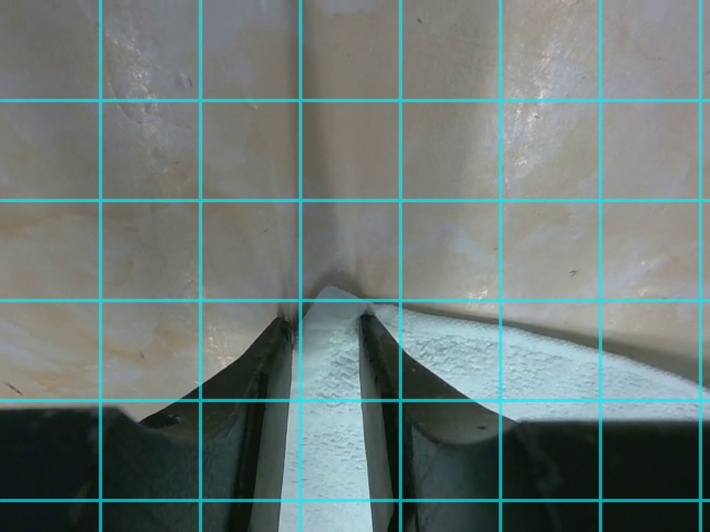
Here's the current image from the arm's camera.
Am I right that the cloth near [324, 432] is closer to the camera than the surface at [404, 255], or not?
No

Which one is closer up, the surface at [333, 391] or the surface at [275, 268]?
The surface at [275, 268] is nearer.

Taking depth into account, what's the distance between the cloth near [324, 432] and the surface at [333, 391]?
Roughly 3.2 centimetres in a straight line.

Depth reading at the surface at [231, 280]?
It's 13.4 centimetres away.

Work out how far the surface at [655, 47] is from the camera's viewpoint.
The depth is 9.6 centimetres.

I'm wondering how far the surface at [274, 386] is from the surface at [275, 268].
Around 4.2 centimetres, point to point.

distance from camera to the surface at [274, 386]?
Approximately 9.7 centimetres.

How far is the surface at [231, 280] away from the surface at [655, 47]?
approx 11.1 centimetres

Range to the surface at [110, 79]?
Maybe 9.3 centimetres.

